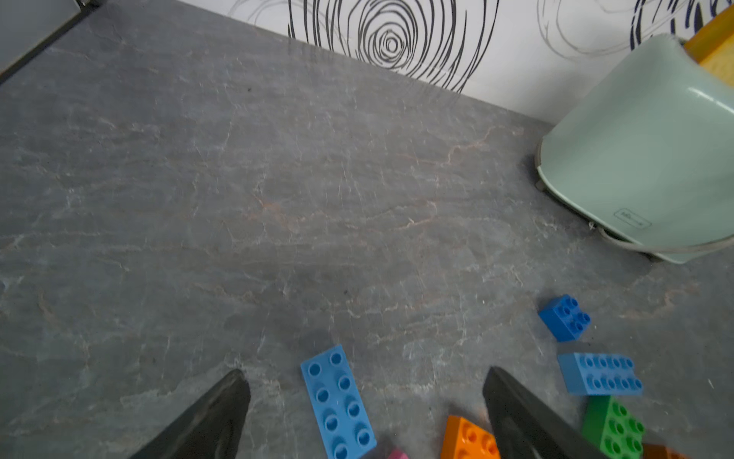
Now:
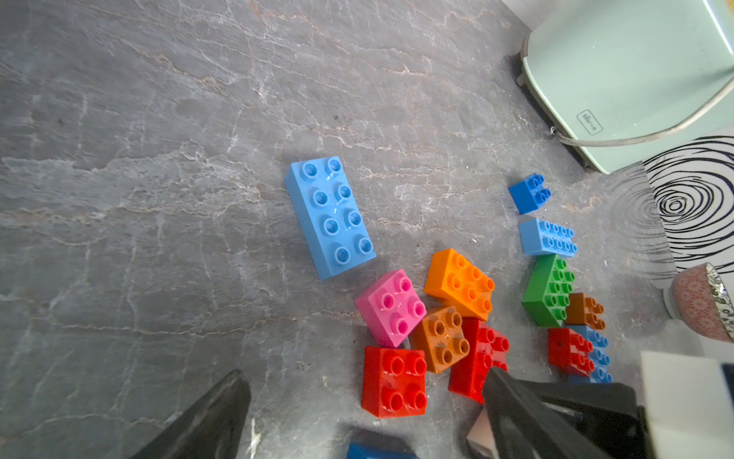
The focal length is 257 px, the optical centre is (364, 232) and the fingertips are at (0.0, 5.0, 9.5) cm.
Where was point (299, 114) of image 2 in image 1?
[314, 300]
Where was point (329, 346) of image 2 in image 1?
out of view
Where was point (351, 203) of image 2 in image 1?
[352, 391]
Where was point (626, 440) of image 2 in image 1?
out of view
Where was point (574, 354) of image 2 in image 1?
out of view
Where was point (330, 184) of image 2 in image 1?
[331, 379]
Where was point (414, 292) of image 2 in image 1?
out of view
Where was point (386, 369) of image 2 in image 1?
out of view
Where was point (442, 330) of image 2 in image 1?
out of view
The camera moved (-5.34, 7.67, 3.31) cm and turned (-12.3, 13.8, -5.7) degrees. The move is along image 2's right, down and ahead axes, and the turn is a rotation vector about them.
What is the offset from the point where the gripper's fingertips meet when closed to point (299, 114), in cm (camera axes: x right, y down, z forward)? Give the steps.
Match in image 1: (314, 300)
Lens distortion: small, but non-square pixels can throw off triangulation
Depth ≈ 17.6 cm
Right of the camera ≈ -4.5 cm
Down from the camera ≈ -7.5 cm
From the fingertips = (right, down, depth) - fingertips = (-4.5, -7.5, 17.6) - (0.0, 5.0, 9.5) = (-4.5, -12.5, 8.1) cm
If I closed now, would that point be between the fingertips? no
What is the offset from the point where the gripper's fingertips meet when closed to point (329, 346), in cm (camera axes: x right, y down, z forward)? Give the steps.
Match in image 1: out of view, so can't triangulate
Depth ≈ 14.7 cm
Right of the camera ≈ -2.0 cm
Down from the camera ≈ 6.1 cm
From the fingertips = (right, down, depth) - fingertips = (-2.0, 6.1, 14.7) - (0.0, 5.0, 9.5) = (-2.0, 1.1, 5.2) cm
If I closed now, would that point be between the fingertips? no
